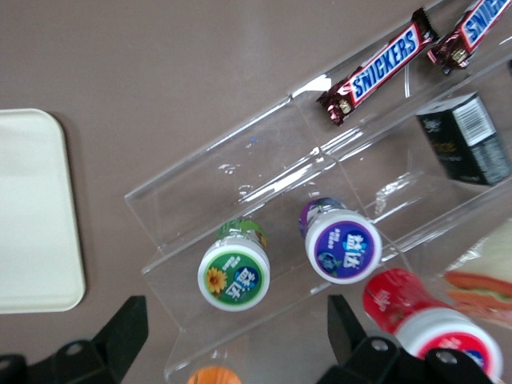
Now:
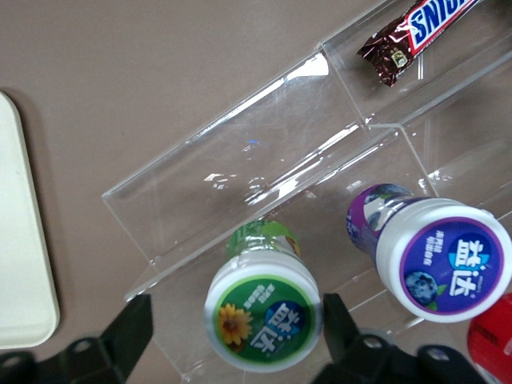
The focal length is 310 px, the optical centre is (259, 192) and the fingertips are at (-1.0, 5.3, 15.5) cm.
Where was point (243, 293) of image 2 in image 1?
[222, 261]
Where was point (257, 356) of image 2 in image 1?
[229, 300]
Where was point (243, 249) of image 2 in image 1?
[226, 236]
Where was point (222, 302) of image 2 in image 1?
[209, 266]
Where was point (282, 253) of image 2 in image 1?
[249, 239]
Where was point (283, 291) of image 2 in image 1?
[246, 261]
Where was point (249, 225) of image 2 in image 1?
[231, 222]
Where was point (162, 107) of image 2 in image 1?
[172, 132]
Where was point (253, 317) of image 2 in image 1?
[227, 276]
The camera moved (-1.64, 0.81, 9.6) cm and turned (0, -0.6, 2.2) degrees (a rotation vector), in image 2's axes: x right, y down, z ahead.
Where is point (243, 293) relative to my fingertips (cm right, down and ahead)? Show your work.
In image 1: (222, 261)
Lens distortion: small
With the camera's turn undone = (222, 261) rotated by (0, 0.6, -2.2) degrees = (228, 262)
Shift in y = 262 - 293 = -31 px
Pixels from centre = 262 - 192 = 70 px
Depth = (focal length × move down - pixels from centre × move ahead) / shift = (310 × 0.81 - 70 × 9.6) / (-31) = (251.1 - 672) / (-31) = -420.9 / (-31) = 13.6 cm
Right of the camera = (x - centre x) × depth / focal length = (243 - 259) × 13.6 / 310 = -0.7 cm
Down from the camera = (y - centre y) × depth / focal length = (293 - 192) × 13.6 / 310 = 4.4 cm
From the fingertips = (right, down, depth) - fingertips = (-0.7, 4.4, 13.6) - (-1.0, 5.3, 15.5) = (0.3, -0.9, -1.9) cm
If I closed now, would that point be between the fingertips? maybe
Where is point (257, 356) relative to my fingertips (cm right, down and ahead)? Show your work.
In image 1: (229, 300)
Lens distortion: small
With the camera's turn undone = (229, 300) rotated by (0, 0.6, -2.2) degrees = (236, 301)
Shift in y = 301 - 356 = -55 px
Pixels from centre = 301 - 192 = 109 px
Depth = (focal length × move down - pixels from centre × move ahead) / shift = (310 × 0.81 - 109 × 9.6) / (-55) = (251.1 - 1046.4) / (-55) = -795.3 / (-55) = 14.5 cm
Right of the camera = (x - centre x) × depth / focal length = (257 - 259) × 14.5 / 310 = -0.1 cm
Down from the camera = (y - centre y) × depth / focal length = (356 - 192) × 14.5 / 310 = 7.7 cm
From the fingertips = (right, down, depth) - fingertips = (-0.1, 7.7, 14.5) - (-1.0, 5.3, 15.5) = (0.9, 2.4, -1.0) cm
If I closed now, would that point be between the fingertips? no
